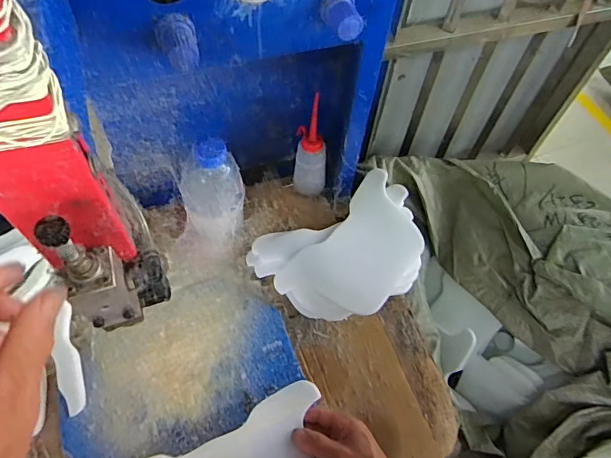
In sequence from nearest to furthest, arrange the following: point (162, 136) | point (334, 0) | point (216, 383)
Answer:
point (334, 0) < point (216, 383) < point (162, 136)

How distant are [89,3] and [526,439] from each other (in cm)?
89.4

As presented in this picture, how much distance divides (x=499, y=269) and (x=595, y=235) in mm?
178

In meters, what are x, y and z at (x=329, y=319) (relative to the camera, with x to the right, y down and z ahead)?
(0.033, 0.126, 0.630)

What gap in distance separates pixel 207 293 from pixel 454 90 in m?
0.60

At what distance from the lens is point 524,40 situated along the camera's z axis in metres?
0.81

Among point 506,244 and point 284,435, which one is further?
point 506,244

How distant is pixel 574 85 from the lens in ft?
2.99

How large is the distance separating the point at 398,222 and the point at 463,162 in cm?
32.0

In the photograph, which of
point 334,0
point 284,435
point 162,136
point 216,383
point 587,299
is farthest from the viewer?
point 587,299

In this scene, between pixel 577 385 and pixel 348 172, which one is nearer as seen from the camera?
pixel 348 172

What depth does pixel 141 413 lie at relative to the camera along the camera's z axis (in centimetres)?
55.4

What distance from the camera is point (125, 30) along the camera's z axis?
402 mm

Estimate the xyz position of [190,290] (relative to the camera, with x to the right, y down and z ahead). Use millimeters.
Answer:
(-165, 88, 648)

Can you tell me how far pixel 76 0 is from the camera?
365mm

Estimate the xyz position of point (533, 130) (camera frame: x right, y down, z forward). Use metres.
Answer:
(0.521, -0.225, 1.031)

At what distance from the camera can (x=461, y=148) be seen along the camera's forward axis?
1.05 m

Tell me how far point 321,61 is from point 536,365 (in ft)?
2.18

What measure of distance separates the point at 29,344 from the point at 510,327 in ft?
2.61

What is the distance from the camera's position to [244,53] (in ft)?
1.51

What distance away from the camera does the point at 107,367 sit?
57.7 cm

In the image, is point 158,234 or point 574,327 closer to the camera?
point 158,234

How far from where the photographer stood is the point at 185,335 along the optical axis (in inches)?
23.87
